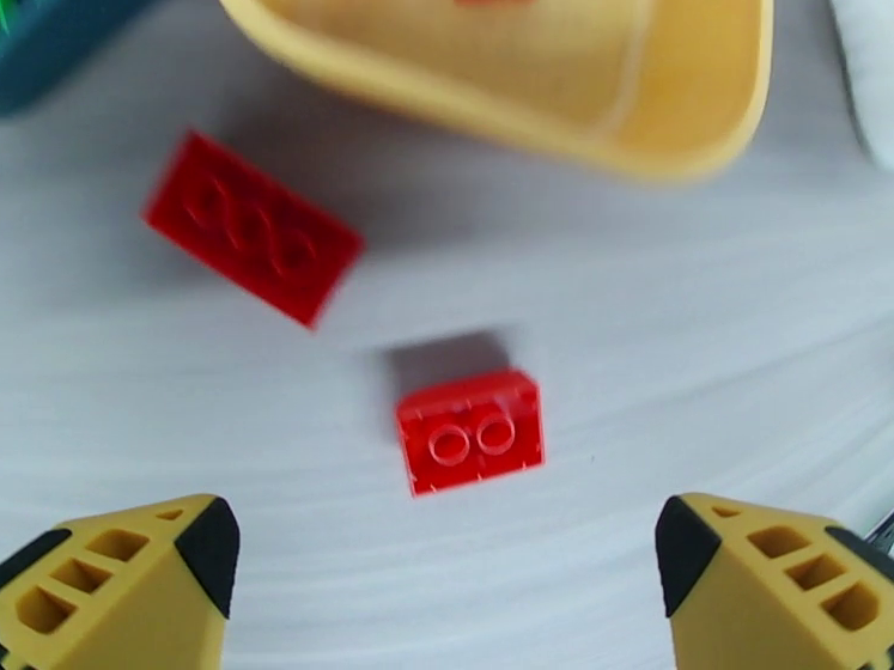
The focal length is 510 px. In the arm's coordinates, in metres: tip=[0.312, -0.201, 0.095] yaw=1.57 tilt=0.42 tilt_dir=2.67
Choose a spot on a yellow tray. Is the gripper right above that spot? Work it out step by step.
Yellow tray: at (632, 69)
Going straight down, the gripper lands at: (396, 428)
Offset right in the image: about 0.092 m
Offset up in the image: about 0.127 m
Image right, in the arm's axes = (cos(yaw), sin(yaw)) = (cos(1.57), sin(1.57)) = (0.001, 1.000)
Image up, in the arm's axes = (-sin(yaw), cos(yaw)) = (-1.000, 0.001)
Move = offset right * image right + offset up * image up = 0.092 * (0.001, 1.000) + 0.127 * (-1.000, 0.001) = (-0.127, 0.092) m
Goal = tip + move = (0.312, -0.201) + (-0.127, 0.092) = (0.185, -0.109) m
Length of the move = sqrt((-0.127)^2 + 0.092^2) = 0.157 m
Lined up (within 0.02 m)? 0.157 >= 0.02, so no
